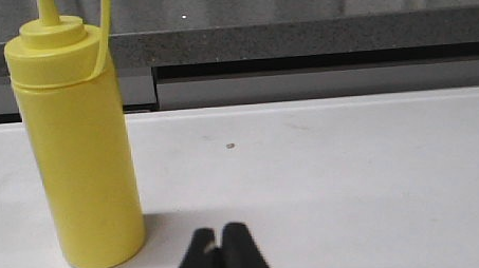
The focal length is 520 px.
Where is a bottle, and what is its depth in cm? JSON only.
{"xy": [61, 69], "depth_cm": 29.0}
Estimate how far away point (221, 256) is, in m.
0.096
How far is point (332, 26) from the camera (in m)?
0.546
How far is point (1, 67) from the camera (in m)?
0.575
